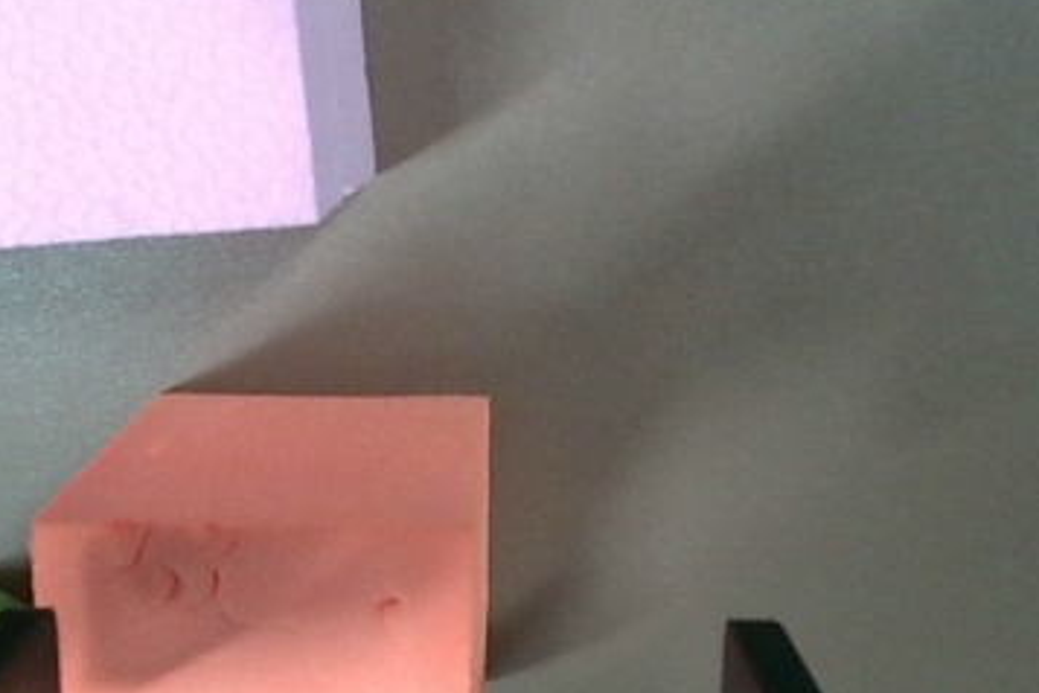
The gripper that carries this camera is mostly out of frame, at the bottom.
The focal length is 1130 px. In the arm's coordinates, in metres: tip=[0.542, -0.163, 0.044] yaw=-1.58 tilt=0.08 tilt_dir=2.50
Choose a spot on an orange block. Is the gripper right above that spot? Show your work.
Orange block: pixel (263, 566)
Going straight down, the gripper lands at: (392, 677)
Offset right in the picture ≈ -0.016 m
Offset up in the picture ≈ 0.021 m
Picture right, in the arm's axes = (cos(yaw), sin(yaw)) = (cos(-1.58), sin(-1.58)) = (-0.009, -1.000)
Picture up, in the arm's axes = (-sin(yaw), cos(yaw)) = (1.000, -0.009)
Move = offset right * picture right + offset up * picture up = -0.016 * (-0.009, -1.000) + 0.021 * (1.000, -0.009) = (0.021, 0.016) m
Target = tip + move = (0.542, -0.163) + (0.021, 0.016) = (0.563, -0.147) m
Length of the move = sqrt(0.021^2 + 0.016^2) = 0.026 m
Lined up (within 0.02 m)? 0.026 >= 0.02, so no
